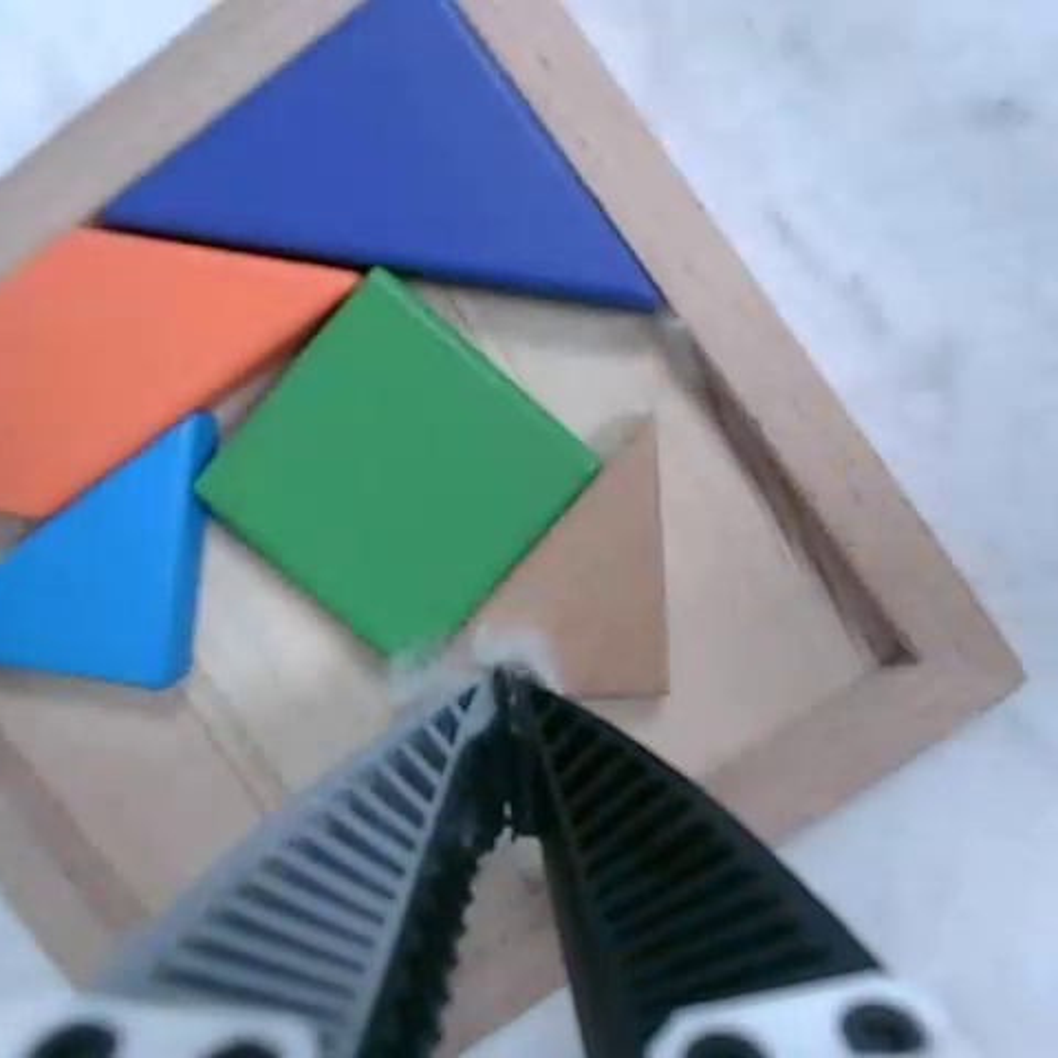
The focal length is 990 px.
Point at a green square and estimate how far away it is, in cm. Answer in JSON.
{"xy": [391, 488], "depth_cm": 11.7}
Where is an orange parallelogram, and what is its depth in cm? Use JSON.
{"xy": [69, 364], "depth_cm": 11.7}
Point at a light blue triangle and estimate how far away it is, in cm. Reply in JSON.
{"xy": [91, 583], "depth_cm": 11.9}
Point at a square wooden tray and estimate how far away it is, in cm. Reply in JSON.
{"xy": [829, 519], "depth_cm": 11.8}
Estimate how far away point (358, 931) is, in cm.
8.6
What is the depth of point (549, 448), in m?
0.116
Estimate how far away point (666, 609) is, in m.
0.125
